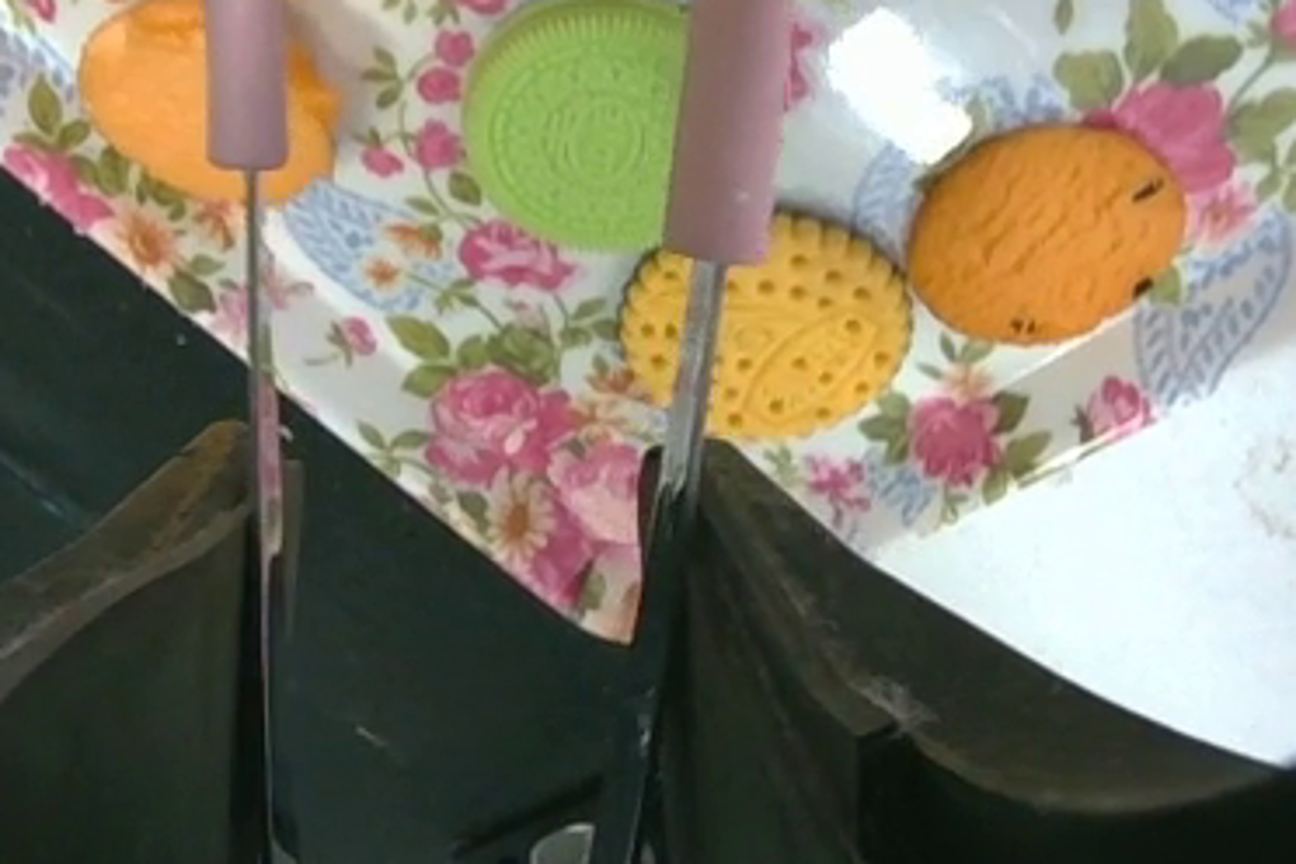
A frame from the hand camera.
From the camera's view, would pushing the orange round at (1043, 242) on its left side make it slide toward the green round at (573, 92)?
No.
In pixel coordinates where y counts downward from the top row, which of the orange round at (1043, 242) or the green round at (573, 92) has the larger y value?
The orange round.
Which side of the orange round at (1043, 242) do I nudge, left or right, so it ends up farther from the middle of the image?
Left.
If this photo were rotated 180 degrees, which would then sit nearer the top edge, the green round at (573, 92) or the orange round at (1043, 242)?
The orange round.
